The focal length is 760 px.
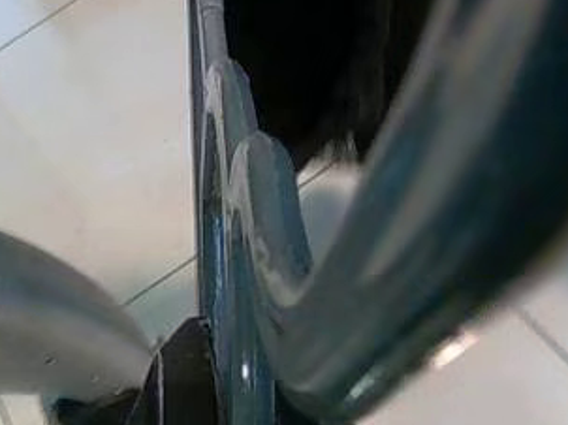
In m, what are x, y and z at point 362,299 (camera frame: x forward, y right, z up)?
(0.067, 0.006, -0.007)

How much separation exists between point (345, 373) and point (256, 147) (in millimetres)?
28

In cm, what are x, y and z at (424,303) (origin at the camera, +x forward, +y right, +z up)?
(6.4, 1.1, -0.7)

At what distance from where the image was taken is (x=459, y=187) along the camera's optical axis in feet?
0.196

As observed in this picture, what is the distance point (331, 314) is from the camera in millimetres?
69

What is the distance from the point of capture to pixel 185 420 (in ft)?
0.249

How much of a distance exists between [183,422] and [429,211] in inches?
1.30

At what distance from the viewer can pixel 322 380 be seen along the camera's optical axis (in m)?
0.069

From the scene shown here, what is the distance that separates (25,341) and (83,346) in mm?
51

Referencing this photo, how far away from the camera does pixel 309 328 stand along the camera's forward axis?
70mm

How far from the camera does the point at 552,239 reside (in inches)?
2.44

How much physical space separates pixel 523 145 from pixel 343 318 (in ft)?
0.069

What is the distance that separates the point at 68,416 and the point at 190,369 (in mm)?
508

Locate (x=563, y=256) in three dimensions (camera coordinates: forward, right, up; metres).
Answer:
(0.066, 0.022, -0.004)

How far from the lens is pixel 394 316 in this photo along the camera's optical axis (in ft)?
0.215

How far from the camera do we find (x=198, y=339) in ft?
0.296

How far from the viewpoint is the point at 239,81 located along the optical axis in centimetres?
10.7
